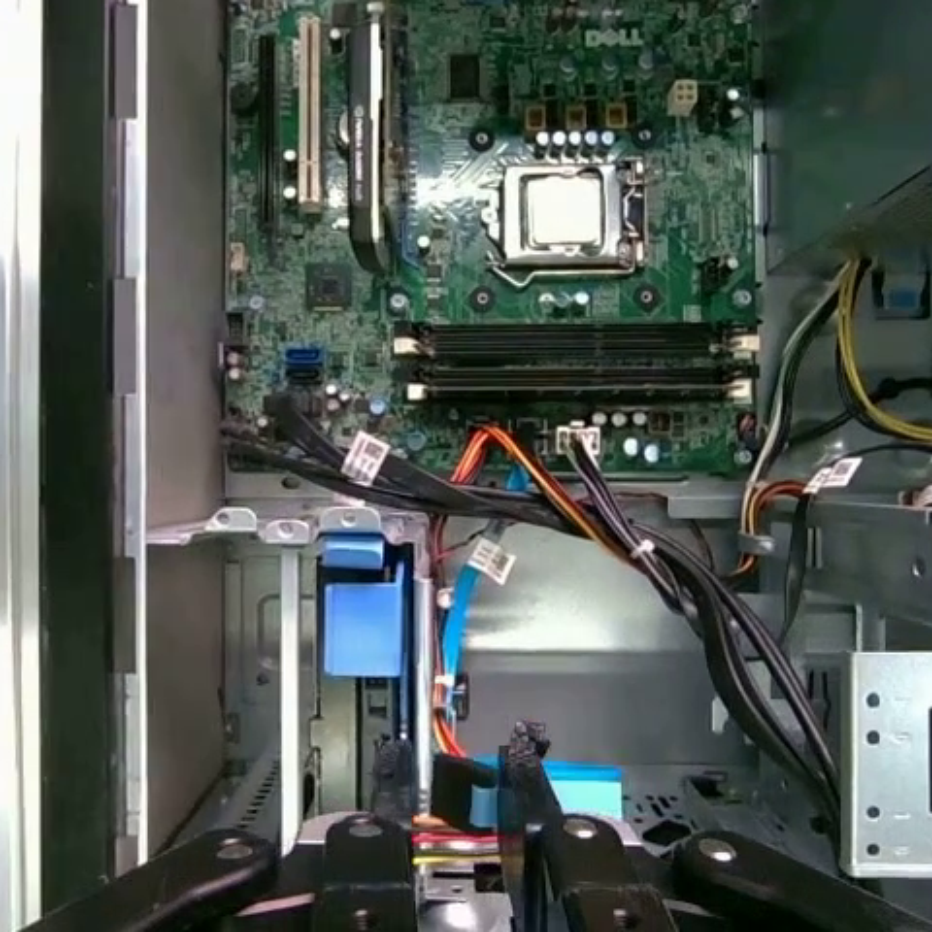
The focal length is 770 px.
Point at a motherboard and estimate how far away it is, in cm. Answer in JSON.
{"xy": [492, 204], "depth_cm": 35.4}
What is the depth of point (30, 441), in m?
0.38
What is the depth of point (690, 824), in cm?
32.6
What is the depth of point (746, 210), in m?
0.35
